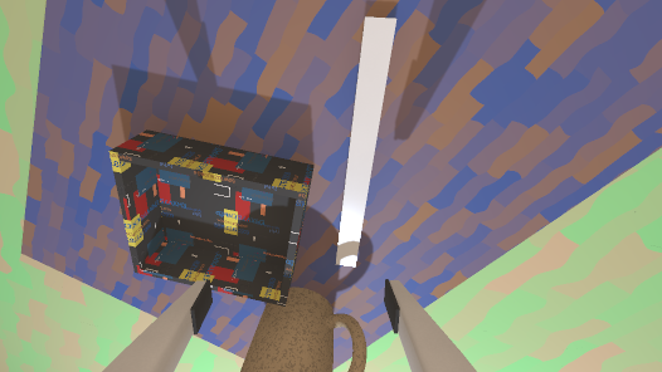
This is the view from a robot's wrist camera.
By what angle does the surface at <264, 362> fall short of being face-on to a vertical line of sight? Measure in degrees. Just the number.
87
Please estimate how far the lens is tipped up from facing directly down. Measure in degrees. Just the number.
32
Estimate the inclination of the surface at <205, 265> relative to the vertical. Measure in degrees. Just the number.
0
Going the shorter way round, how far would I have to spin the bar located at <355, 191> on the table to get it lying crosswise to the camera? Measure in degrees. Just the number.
86
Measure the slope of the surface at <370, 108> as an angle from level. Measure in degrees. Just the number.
0
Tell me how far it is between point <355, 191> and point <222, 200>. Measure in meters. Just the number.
0.10
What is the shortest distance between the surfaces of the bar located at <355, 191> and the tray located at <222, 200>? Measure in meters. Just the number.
0.02
